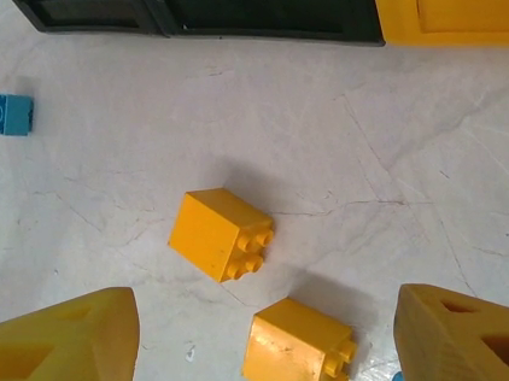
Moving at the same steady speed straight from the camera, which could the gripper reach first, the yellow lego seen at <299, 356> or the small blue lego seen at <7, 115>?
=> the yellow lego
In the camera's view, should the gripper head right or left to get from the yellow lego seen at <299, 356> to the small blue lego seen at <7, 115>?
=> left
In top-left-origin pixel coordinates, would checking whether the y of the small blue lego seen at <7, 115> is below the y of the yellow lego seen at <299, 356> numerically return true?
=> yes
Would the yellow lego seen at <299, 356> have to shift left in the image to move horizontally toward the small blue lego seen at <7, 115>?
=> yes
